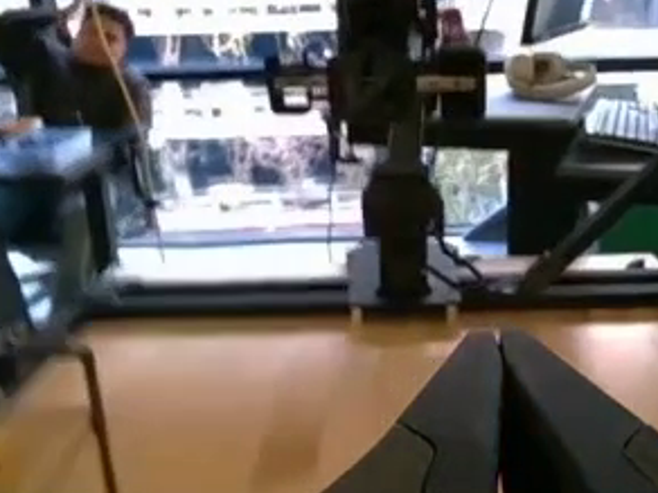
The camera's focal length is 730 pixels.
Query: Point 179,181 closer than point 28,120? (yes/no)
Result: no
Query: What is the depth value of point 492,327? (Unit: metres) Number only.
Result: 0.78
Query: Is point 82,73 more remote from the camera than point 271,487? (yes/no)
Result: yes
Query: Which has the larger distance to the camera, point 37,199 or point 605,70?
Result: point 605,70
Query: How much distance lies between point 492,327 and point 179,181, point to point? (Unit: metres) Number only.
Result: 2.93
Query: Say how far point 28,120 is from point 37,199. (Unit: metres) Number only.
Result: 0.27
